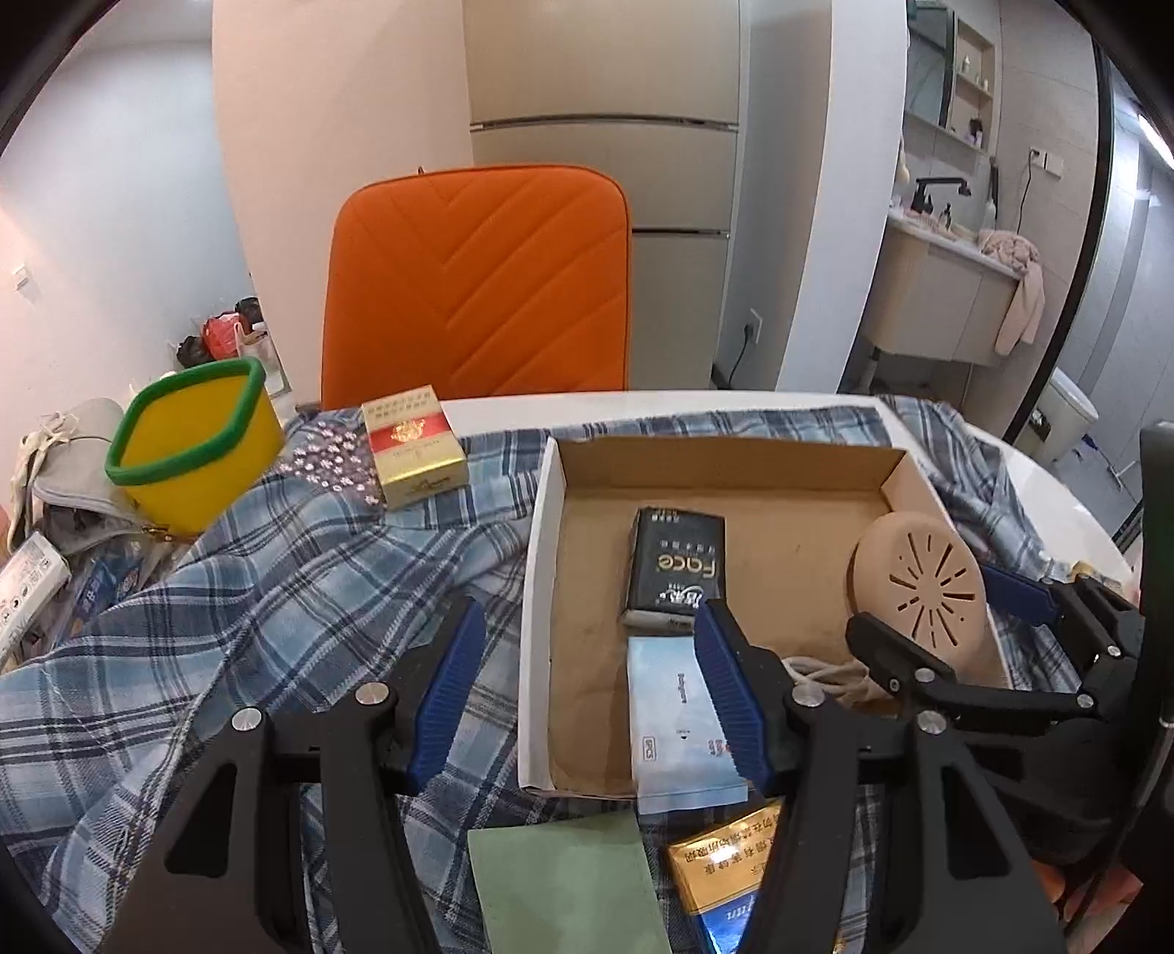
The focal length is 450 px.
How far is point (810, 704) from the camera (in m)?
0.068
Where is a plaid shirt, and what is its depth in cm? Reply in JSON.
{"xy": [293, 587], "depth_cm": 18.8}
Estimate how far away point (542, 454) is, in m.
0.301
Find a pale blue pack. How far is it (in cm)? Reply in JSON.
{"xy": [676, 720], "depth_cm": 14.5}
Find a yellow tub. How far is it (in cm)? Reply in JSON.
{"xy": [197, 456], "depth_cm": 19.4}
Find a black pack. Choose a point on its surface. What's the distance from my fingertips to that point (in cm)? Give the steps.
Where the fingertips would meet: at (584, 607), depth ≈ 13.1 cm
Black pack: at (676, 565), depth ≈ 21.4 cm
Ahead = object depth − fingertip depth = 21.4 − 13.1 = 8.3 cm
Right of the fingertips ≈ 4.4 cm
Down from the fingertips ≈ 0.2 cm
Total distance = √(ahead² + right² + down²) = √(8.3² + 4.4² + 0.2²) = 9.4 cm
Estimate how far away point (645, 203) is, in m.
0.753
